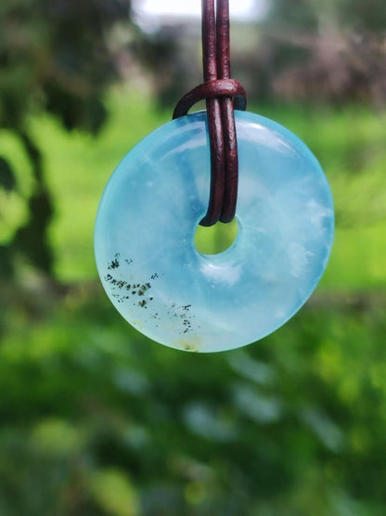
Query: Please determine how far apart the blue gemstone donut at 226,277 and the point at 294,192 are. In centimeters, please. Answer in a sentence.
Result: Taking depth into account, the blue gemstone donut at 226,277 and the point at 294,192 are 1.7 centimetres apart.
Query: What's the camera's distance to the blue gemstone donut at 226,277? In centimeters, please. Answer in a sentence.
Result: From the lens, the blue gemstone donut at 226,277 is about 17.3 centimetres away.
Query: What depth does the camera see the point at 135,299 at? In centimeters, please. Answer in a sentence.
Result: From the viewpoint of this photo, the point at 135,299 is 17.3 centimetres away.
